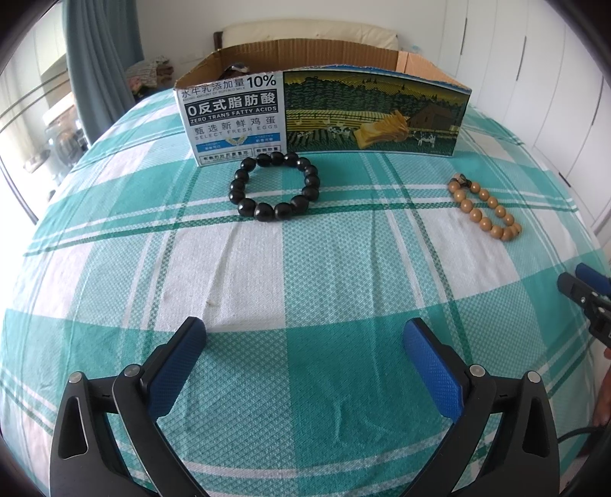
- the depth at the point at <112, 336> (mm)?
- 103 millimeters.
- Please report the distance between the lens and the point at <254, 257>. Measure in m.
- 0.137 meters.
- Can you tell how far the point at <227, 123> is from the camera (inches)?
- 6.6 inches.
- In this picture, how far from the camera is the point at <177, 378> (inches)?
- 3.0 inches.
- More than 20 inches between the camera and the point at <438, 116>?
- No.
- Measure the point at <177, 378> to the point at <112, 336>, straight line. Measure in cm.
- 7.2 centimeters.
